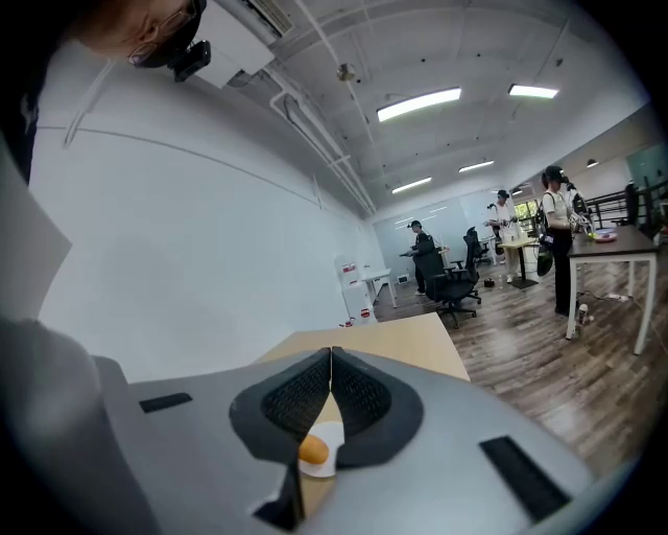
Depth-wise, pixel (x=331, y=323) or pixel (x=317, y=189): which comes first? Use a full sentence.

Measured from the camera, the closer of pixel (x=331, y=323) and pixel (x=317, y=189) is pixel (x=331, y=323).

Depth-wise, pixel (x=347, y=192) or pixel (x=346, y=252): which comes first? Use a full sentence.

Measured from the camera, the closer of pixel (x=347, y=192) and pixel (x=346, y=252) is pixel (x=346, y=252).

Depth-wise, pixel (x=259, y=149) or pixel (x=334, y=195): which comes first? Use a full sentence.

Measured from the camera, the closer of pixel (x=259, y=149) and pixel (x=334, y=195) is pixel (x=259, y=149).

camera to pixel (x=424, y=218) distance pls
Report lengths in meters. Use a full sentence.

The range from the camera to pixel (x=424, y=218) is 4.32 m.

